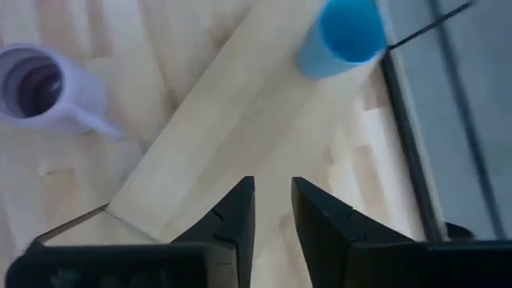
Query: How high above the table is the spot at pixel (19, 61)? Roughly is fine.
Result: 4 centimetres.
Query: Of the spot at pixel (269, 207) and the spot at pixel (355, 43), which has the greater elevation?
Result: The spot at pixel (355, 43).
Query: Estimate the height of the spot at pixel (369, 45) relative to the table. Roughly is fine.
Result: 8 centimetres.
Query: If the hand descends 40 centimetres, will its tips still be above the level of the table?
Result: No.
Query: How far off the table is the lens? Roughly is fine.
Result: 35 centimetres.
